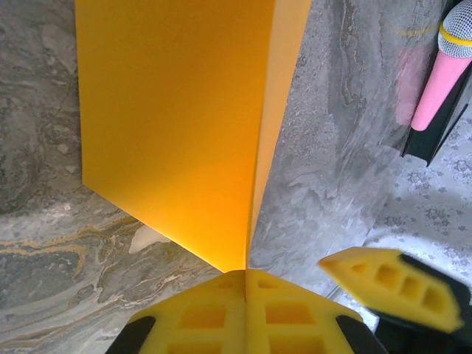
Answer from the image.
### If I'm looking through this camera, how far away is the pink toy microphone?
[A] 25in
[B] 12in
[B] 12in

